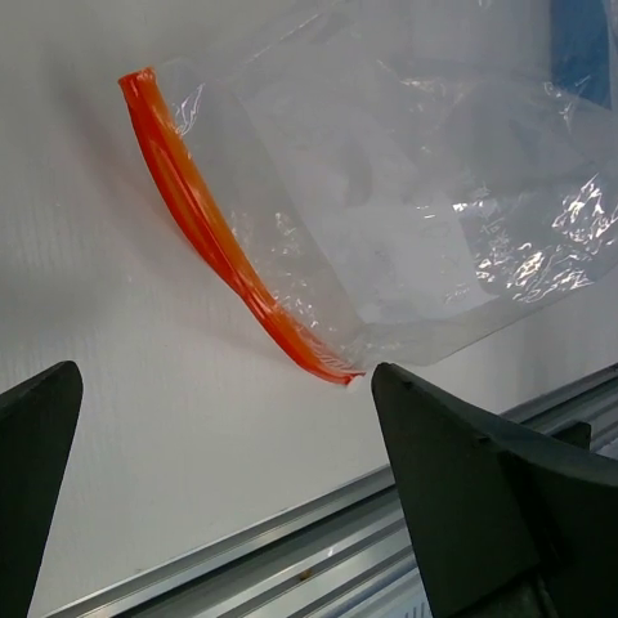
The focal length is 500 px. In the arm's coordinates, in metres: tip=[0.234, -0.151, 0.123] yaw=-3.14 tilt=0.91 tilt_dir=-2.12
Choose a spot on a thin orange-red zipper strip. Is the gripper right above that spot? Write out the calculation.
Thin orange-red zipper strip: at (210, 232)
Going straight down, the gripper lands at: (101, 328)
Gap right in the image ≈ 0.021 m
Gap up in the image ≈ 0.044 m
Image right, in the arm's axes = (cos(yaw), sin(yaw)) = (cos(-3.14), sin(-3.14)) = (-1.000, -0.002)
Image up, in the arm's axes = (-sin(yaw), cos(yaw)) = (0.002, -1.000)
Move = gap right * image right + gap up * image up = 0.021 * (-1.000, -0.002) + 0.044 * (0.002, -1.000) = (-0.021, -0.044) m
New position = tip + move = (0.234, -0.151) + (-0.021, -0.044) = (0.213, -0.195) m
Length of the move = sqrt((-0.021)^2 + (-0.044)^2) = 0.049 m
Lined up (within 0.02 m)? 0.049 >= 0.02, so no
